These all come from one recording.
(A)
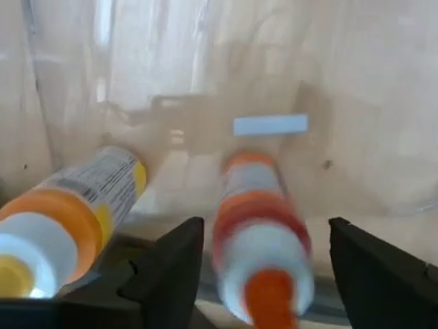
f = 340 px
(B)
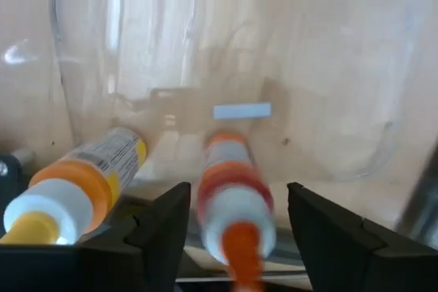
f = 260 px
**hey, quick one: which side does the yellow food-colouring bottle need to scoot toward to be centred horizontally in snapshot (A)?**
Right

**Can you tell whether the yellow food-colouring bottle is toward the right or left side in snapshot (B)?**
Left

